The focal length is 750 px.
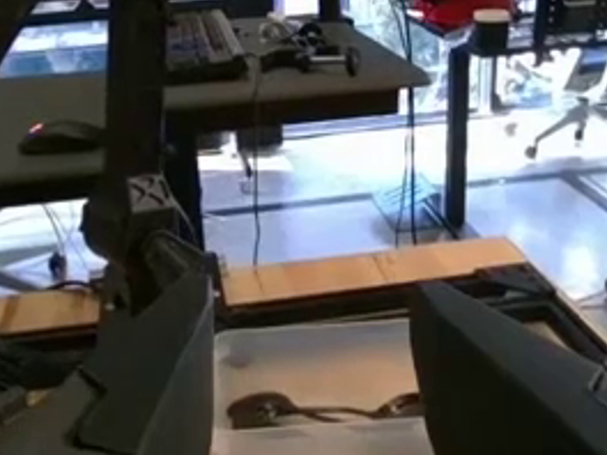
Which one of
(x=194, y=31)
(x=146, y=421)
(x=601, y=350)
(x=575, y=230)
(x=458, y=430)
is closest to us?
(x=146, y=421)

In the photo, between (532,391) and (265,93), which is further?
(265,93)

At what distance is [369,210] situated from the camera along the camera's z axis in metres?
3.019

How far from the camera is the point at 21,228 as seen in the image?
2787mm

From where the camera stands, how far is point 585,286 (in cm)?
244.9

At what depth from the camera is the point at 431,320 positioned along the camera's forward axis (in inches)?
3.82

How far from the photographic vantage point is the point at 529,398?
0.239ft

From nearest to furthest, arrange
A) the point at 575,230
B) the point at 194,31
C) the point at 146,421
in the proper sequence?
the point at 146,421
the point at 194,31
the point at 575,230

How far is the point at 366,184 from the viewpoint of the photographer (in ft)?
10.673

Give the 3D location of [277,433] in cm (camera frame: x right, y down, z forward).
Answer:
(-1.9, 14.1, 52.4)

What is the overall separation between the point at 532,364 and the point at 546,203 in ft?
10.271

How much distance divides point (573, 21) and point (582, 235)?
0.902 meters

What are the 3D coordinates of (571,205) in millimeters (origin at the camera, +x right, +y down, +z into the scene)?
(1065, -92, 3027)

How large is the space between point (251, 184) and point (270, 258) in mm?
691

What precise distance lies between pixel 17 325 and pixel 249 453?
35.3 centimetres

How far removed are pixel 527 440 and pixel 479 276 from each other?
0.722 meters

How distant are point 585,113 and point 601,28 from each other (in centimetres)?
138.8

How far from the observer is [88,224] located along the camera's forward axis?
2.102 feet

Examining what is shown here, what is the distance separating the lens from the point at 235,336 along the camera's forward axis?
2.089ft

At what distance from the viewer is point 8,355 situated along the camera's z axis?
0.660m

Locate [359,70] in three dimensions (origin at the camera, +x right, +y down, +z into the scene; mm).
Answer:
(83, -236, 1103)

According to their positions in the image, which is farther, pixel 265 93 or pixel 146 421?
pixel 265 93

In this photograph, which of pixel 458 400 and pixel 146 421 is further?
pixel 458 400
